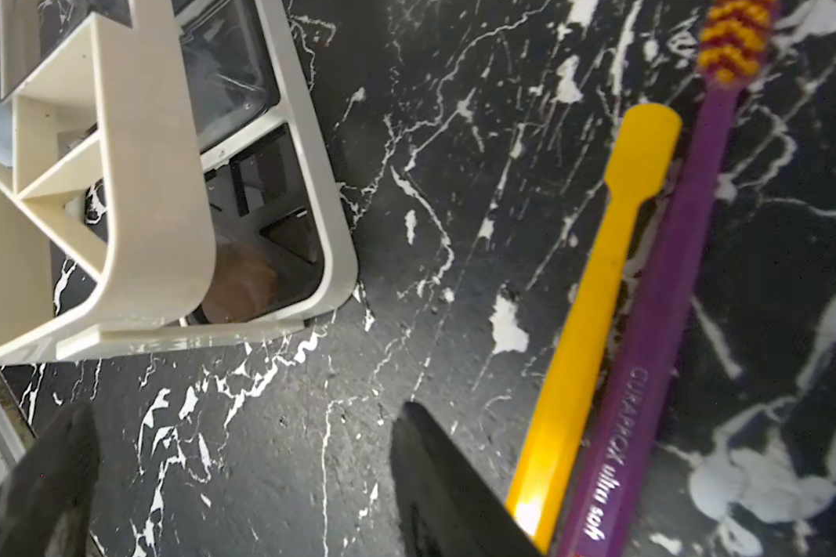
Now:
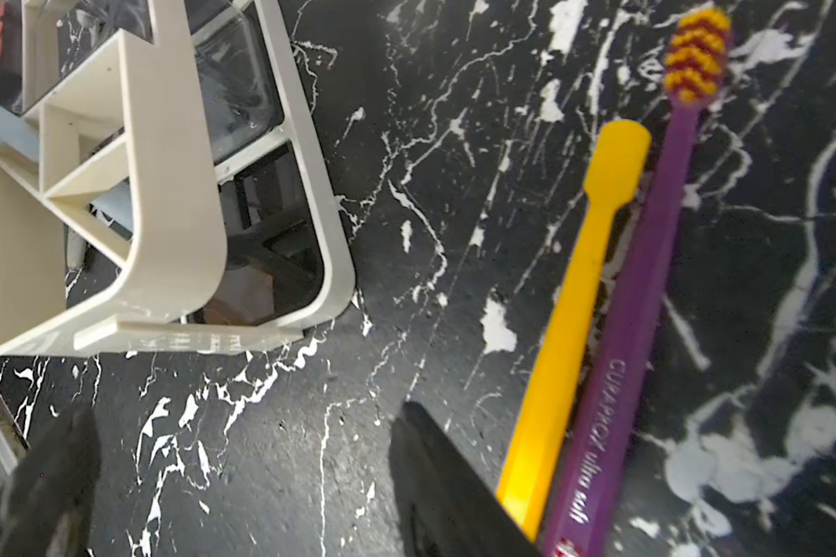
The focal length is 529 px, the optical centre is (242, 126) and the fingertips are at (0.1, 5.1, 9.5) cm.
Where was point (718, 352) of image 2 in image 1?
[751, 359]
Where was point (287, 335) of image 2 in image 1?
[288, 327]
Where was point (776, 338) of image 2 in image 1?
[819, 346]
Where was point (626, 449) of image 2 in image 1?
[647, 462]
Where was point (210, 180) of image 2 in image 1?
[195, 175]
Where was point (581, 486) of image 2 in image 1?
[597, 500]
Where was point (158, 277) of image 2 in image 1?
[140, 287]
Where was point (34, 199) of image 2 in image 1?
[9, 200]
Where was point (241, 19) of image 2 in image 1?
out of view
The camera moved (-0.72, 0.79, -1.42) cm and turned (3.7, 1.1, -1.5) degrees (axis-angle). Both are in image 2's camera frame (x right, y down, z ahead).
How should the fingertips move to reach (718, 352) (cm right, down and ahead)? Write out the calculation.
In image 1: (751, 359)
Lens distortion: small
With the camera's turn undone = (751, 359) rotated by (-3.7, -1.1, 1.5) degrees = (741, 410)
Disparity in y = 410 − 352 = 58 px
Pixels from centre = 410 − 126 = 284 px
Depth = (focal length × move down − pixels from centre × move ahead) ÷ disparity = (529 × 0.79 − 284 × (-1.42)) ÷ 58 = (417.91 − (-403.28)) ÷ 58 = 821.19 ÷ 58 = 14.2 cm
Right of the camera ≈ 12.9 cm
Down from the camera ≈ 5.7 cm
From the fingertips = (right, down, depth) − fingertips = (12.9, 5.7, 14.2) − (0.1, 5.1, 9.5) = (12.8, 0.6, 4.7) cm
Between the fingers? no
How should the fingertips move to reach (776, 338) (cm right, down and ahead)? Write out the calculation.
In image 1: (819, 346)
Lens distortion: small
With the camera's turn undone = (819, 346) rotated by (-3.7, -1.1, 1.5) degrees = (808, 397)
Disparity in y = 397 − 338 = 59 px
Pixels from centre = 397 − 126 = 271 px
Depth = (focal length × move down − pixels from centre × move ahead) ÷ disparity = (529 × 0.79 − 271 × (-1.42)) ÷ 59 = (417.91 − (-384.82)) ÷ 59 = 802.73 ÷ 59 = 13.6 cm
Right of the camera ≈ 13.8 cm
Down from the camera ≈ 5.1 cm
From the fingertips = (right, down, depth) − fingertips = (13.8, 5.1, 13.6) − (0.1, 5.1, 9.5) = (13.7, 0.0, 4.1) cm
Between the fingers? no
